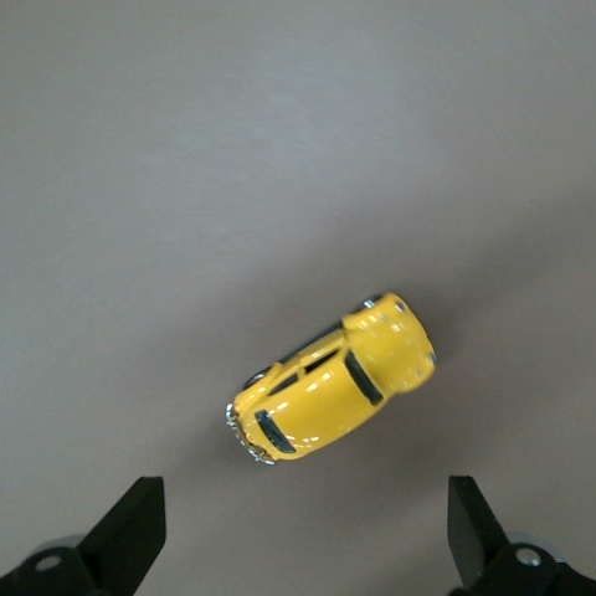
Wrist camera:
For a straight-on approach to the car, what lateral and vertical repositioning does the gripper need first? Answer in a sentence. -> Adjust 0.3 inches to the right and 0.9 inches up.
Estimate the camera's range to the car. Tell me briefly. -> Roughly 8.8 inches from the viewpoint.
